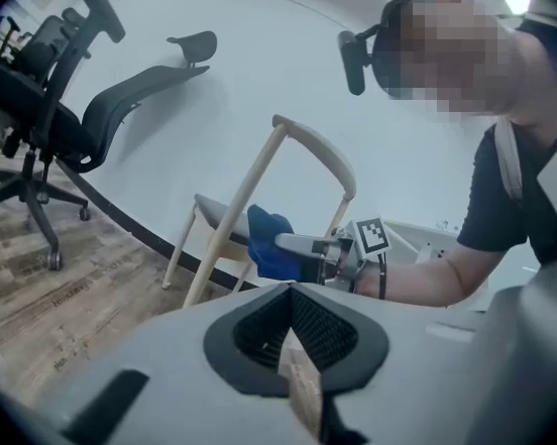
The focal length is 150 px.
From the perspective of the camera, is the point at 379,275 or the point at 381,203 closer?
the point at 379,275

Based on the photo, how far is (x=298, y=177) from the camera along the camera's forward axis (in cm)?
77.5

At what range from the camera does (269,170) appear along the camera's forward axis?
74.8 cm

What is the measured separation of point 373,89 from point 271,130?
89.9 centimetres

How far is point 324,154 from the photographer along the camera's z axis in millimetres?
299

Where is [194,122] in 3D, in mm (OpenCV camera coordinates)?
(-450, -519, 653)

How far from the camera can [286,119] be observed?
27.0 cm

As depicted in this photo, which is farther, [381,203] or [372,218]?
[381,203]

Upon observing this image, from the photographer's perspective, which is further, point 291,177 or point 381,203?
point 381,203

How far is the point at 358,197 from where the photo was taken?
2.779ft

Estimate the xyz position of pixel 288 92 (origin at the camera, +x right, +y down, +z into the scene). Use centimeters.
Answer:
(5.0, -74.5, 70.0)

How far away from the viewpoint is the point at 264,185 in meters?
0.75

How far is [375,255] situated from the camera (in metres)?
0.21

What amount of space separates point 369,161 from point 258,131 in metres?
0.70

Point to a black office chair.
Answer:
[32, 115]

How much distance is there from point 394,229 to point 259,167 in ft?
3.20

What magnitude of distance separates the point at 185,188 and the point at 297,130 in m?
0.66

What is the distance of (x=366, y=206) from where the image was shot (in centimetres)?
86.3
